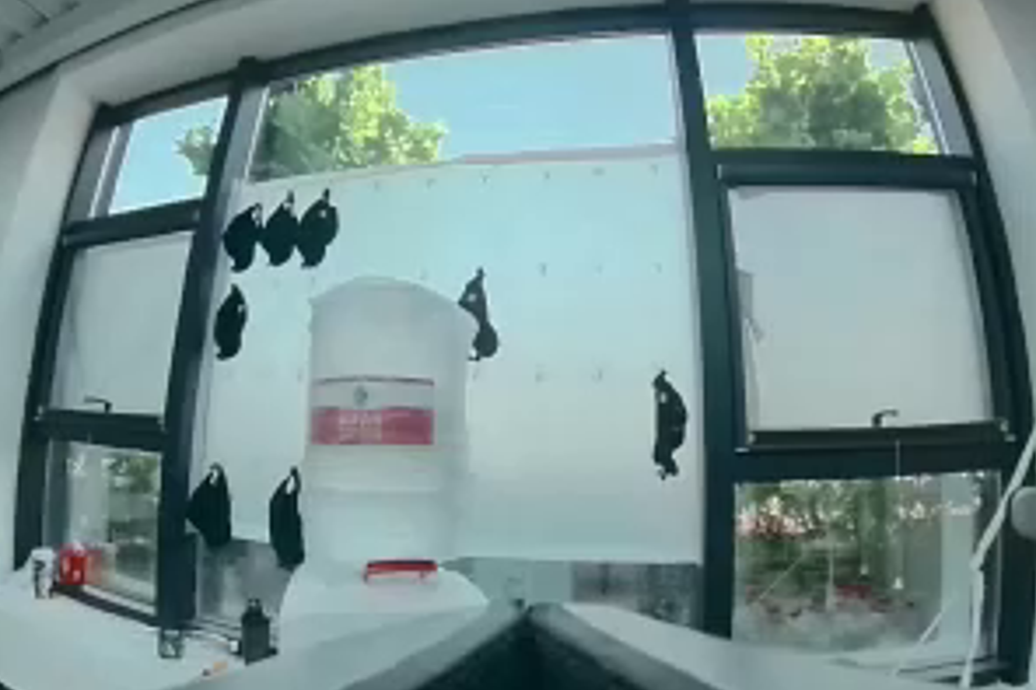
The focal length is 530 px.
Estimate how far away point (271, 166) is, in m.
1.909
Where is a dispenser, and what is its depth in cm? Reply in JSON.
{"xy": [376, 457], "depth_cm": 72.4}
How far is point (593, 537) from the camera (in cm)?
136.0
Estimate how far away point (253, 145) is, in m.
1.956
